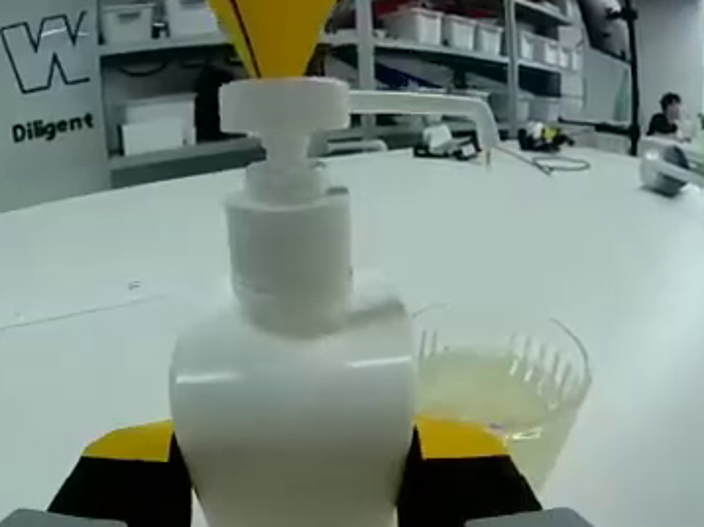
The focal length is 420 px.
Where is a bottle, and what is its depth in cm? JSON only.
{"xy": [295, 374], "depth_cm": 8.7}
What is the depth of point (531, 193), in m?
0.72
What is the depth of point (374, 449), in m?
0.09
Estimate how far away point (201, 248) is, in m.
0.53
